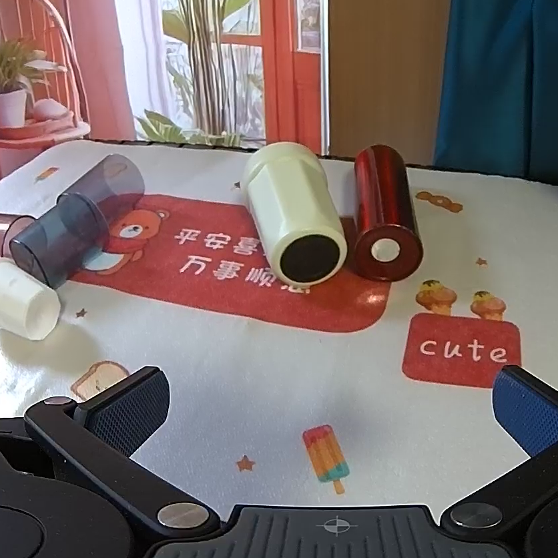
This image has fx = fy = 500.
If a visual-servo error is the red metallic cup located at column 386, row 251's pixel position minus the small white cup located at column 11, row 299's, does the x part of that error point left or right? Right
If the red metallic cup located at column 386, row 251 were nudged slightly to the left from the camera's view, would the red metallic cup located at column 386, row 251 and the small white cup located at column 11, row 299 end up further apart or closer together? Closer together
